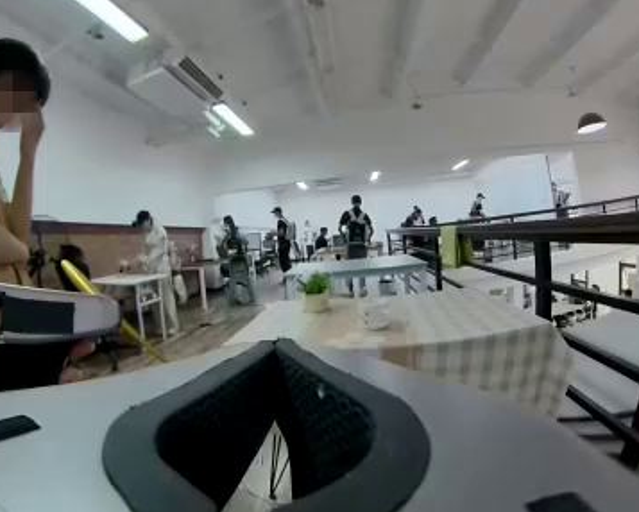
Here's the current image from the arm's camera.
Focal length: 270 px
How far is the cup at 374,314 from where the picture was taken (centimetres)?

84.3 centimetres

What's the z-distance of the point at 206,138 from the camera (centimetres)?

450.3 centimetres

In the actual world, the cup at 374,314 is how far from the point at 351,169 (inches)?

167.8 inches

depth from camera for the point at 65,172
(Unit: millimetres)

2039 millimetres

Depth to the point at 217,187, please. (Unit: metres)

4.956 metres

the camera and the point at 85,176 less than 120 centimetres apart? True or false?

false

